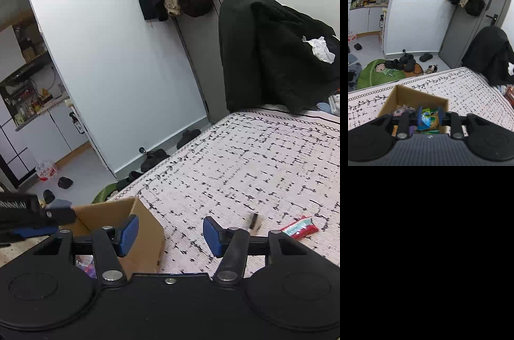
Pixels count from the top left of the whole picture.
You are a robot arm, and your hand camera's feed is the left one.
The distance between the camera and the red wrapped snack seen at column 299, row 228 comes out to 19.4 centimeters.
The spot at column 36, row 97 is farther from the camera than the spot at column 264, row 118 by 165.5 centimeters.
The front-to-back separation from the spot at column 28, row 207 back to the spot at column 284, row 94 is 28.4 centimeters.
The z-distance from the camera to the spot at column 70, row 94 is 104.6 centimeters.
